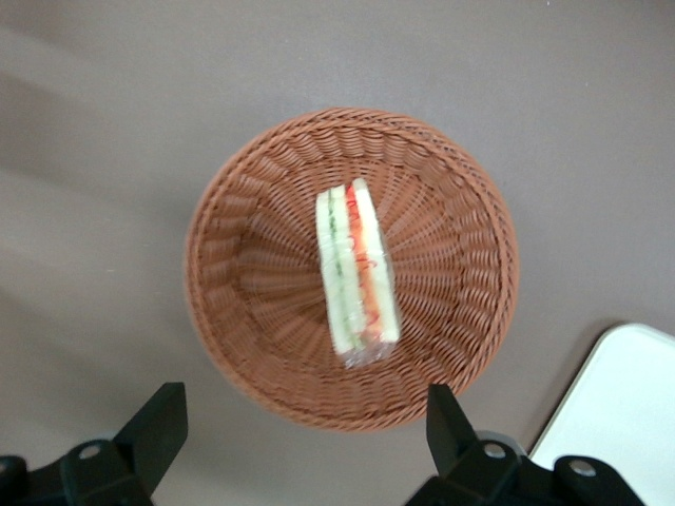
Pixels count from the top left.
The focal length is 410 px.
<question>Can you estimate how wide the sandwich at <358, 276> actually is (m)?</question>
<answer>Somewhere near 0.052m.</answer>
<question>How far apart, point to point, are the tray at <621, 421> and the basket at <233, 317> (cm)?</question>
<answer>It comes to 42.1cm.</answer>
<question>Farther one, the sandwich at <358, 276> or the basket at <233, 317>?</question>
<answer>Probably the basket.</answer>
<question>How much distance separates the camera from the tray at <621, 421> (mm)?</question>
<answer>The tray at <621, 421> sits about 433mm away.</answer>
